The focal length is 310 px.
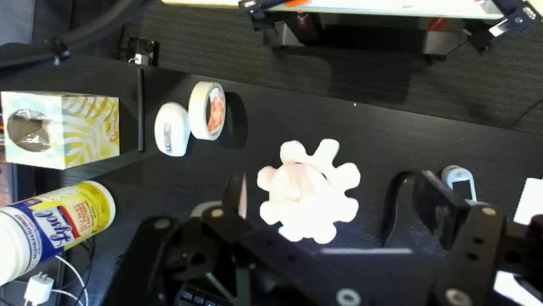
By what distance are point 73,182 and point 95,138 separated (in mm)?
168

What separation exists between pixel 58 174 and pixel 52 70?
205 millimetres

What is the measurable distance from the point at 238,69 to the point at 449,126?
1.152 metres

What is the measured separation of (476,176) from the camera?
1.568 feet

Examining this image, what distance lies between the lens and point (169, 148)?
0.487 metres

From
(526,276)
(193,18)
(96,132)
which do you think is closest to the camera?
(526,276)

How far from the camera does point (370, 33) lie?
1.222 meters

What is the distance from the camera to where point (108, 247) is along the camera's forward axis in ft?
2.085

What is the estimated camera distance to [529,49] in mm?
1237

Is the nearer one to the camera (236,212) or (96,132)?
(236,212)

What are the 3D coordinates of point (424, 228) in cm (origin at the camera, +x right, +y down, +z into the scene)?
(24.3, 11.8, 49.9)

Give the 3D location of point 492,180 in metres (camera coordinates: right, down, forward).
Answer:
(0.334, 0.040, 0.474)

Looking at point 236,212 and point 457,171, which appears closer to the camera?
point 236,212

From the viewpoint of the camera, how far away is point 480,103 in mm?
1300

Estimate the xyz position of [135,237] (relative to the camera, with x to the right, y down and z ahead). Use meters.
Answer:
(-0.045, 0.027, 0.102)

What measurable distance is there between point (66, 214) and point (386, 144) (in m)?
0.526

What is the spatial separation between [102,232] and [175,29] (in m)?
1.175

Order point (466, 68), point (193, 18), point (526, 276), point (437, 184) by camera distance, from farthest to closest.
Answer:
point (193, 18), point (466, 68), point (437, 184), point (526, 276)

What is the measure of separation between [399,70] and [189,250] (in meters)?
1.414

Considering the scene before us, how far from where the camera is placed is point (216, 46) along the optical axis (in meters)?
1.486

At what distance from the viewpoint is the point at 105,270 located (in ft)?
2.117

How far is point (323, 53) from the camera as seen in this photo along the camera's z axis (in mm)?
1392
